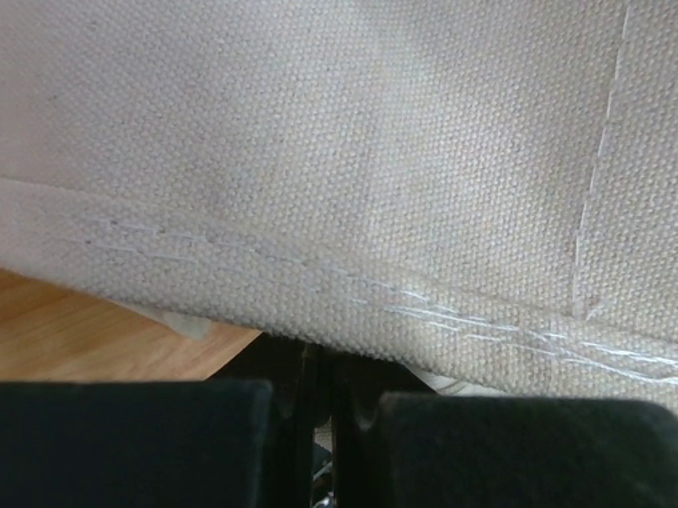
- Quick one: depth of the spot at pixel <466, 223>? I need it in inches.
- 3.2 inches
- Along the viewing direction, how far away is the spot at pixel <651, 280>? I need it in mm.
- 78 millimeters
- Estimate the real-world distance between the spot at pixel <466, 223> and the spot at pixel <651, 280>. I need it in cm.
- 2.9 centimeters
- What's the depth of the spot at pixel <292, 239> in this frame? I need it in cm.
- 7.6 centimeters
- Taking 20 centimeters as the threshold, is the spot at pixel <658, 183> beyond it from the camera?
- no
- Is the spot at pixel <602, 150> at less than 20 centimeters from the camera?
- yes
